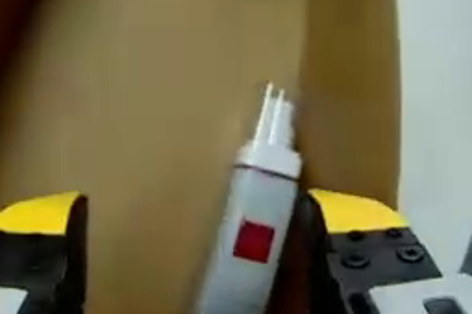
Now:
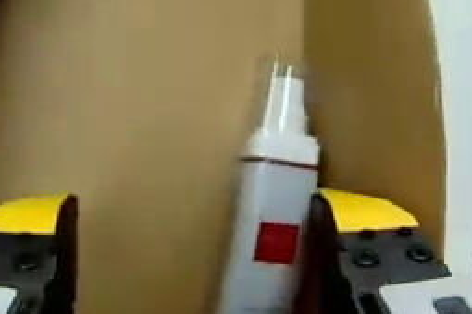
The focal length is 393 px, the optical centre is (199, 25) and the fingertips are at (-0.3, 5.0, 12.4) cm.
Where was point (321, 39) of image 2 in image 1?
[313, 69]
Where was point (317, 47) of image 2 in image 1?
[310, 76]
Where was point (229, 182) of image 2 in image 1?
[220, 187]
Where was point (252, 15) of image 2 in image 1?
[256, 44]
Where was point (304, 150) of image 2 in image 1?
[288, 162]
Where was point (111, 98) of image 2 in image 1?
[124, 110]
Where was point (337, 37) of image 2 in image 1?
[327, 68]
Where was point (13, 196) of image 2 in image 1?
[26, 196]
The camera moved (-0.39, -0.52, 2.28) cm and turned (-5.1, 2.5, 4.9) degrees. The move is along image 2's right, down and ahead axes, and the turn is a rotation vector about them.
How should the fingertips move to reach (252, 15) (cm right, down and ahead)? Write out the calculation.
In image 1: (256, 44)
Lens distortion: small
With the camera's turn undone = (256, 44) rotated by (5.1, -2.5, -4.9) degrees = (239, 5)
Shift in x = 239 − 252 = -13 px
Pixels from centre = 239 − 199 = 40 px
Depth = (focal length × move right − pixels from centre × move ahead) / shift = (393 × (-0.39) − 40 × 2.28) / (-13) = (-153.27 − 91.2) / (-13) = -244.47 / (-13) = 18.8 cm
Right of the camera = (x − centre x) × depth / focal length = (252 − 199) × 18.8 / 393 = 2.5 cm
Down from the camera = (y − centre y) × depth / focal length = (15 − 25) × 18.8 / 393 = -0.5 cm
Offset = (right, down, depth) − fingertips = (2.5, -0.5, 18.8) − (-0.3, 5.0, 12.4) = (2.8, -5.5, 6.4) cm
Would closing now pinch that exact spot? no
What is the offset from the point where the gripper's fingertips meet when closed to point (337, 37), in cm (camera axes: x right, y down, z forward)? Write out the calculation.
In image 1: (327, 68)
Lens distortion: small
With the camera's turn undone = (327, 68) rotated by (5.1, -2.5, -4.9) degrees = (309, 22)
Shift in x = 309 − 337 = -28 px
Pixels from centre = 309 − 199 = 110 px
Depth = (focal length × move right − pixels from centre × move ahead) / shift = (393 × (-0.39) − 110 × 2.28) / (-28) = (-153.27 − 250.8) / (-28) = -404.07 / (-28) = 14.4 cm
Right of the camera ≈ 5.3 cm
Down from the camera ≈ 0.5 cm
Offset = (right, down, depth) − fingertips = (5.3, 0.5, 14.4) − (-0.3, 5.0, 12.4) = (5.6, -4.5, 2.0) cm
Would closing now pinch that exact spot? no
